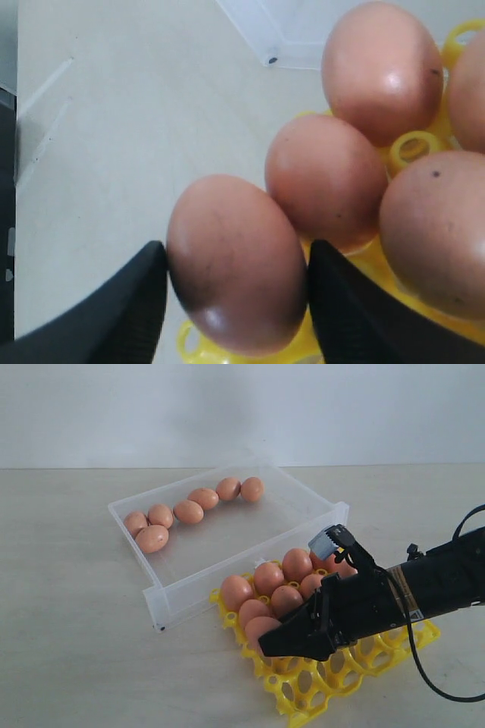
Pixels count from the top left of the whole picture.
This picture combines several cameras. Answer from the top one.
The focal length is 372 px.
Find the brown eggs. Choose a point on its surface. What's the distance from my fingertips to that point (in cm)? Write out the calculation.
Where the fingertips would meet: pixel (240, 266), depth ≈ 12.0 cm
Brown eggs: pixel (326, 178), depth ≈ 12.0 cm
Forward = object depth - fingertip depth = 12.0 - 12.0 = 0.0 cm
Right of the fingertips ≈ 2.8 cm
Down from the fingertips ≈ -2.8 cm
Straight-line distance = √(forward² + right² + down²) = √(0.0² + 2.8² + (-2.8)²) = 4.0 cm
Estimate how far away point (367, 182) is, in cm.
12.1
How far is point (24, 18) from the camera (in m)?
0.661
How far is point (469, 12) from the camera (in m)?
0.192
